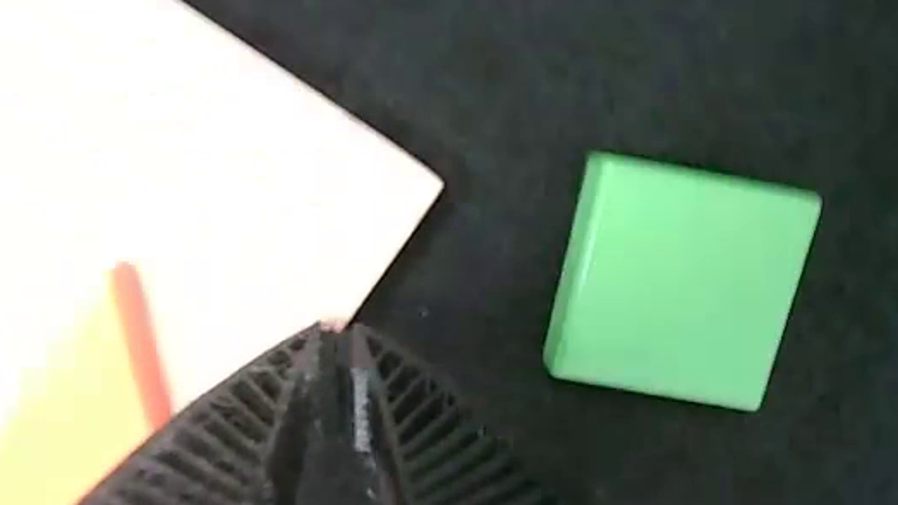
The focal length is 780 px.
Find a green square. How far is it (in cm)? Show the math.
Position in the image: (682, 280)
Endpoints: (564, 261), (790, 305)
Apparent size = √((790 - 564)² + (305 - 261)²) = 230 px
Real size ≈ 3.7 cm
Distance from the camera = focal length · real size / apparent size = 780 · 3.7 / 230 = 12.5 cm
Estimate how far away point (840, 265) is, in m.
0.134
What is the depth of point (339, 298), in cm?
12.9
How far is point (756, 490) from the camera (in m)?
0.143
